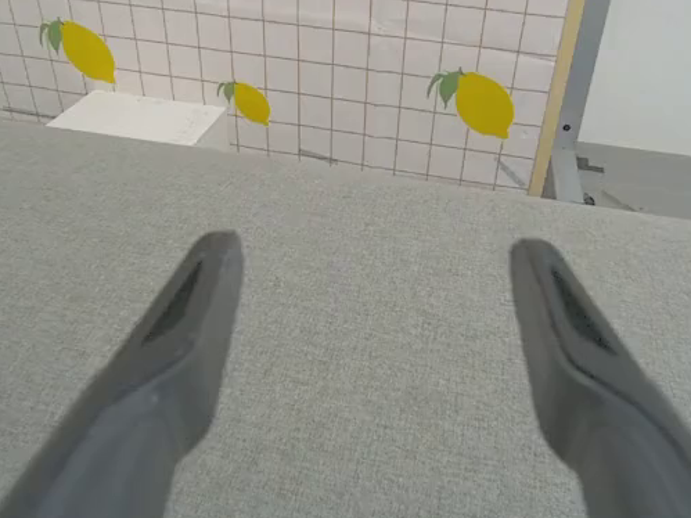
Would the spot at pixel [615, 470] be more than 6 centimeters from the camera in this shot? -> yes
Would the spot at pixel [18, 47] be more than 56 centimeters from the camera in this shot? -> yes
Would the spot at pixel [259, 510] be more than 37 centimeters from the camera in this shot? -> no
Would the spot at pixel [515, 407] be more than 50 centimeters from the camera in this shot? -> no
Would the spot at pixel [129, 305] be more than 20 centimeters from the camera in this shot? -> yes
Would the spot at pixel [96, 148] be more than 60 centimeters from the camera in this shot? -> no
